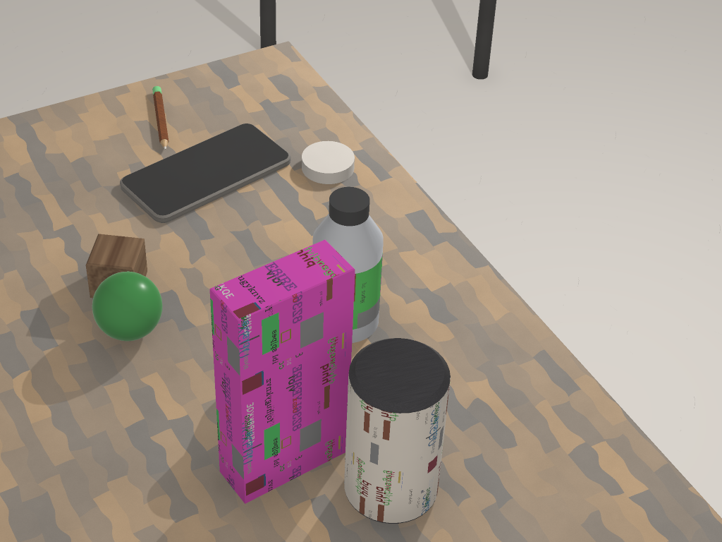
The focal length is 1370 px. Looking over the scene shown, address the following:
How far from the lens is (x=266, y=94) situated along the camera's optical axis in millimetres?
1320

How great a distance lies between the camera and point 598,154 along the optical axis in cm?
226.2

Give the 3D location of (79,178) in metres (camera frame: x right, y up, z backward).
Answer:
(-0.249, 0.081, -1.215)

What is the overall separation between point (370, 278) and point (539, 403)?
0.519ft

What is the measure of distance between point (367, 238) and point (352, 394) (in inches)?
6.68

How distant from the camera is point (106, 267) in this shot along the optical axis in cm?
107.7

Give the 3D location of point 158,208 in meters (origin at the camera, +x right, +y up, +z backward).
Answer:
(-0.173, 0.053, -1.176)

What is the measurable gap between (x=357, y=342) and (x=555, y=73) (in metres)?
1.46

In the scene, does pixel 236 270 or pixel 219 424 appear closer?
pixel 219 424

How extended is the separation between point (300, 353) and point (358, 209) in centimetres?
15.3

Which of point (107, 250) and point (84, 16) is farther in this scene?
point (84, 16)

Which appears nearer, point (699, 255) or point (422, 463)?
point (422, 463)

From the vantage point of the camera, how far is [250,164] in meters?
1.23

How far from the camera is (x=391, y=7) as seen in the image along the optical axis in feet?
8.46

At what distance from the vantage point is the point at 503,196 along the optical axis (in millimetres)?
2173

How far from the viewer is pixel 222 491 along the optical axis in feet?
3.16

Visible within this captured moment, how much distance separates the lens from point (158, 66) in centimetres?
240.9
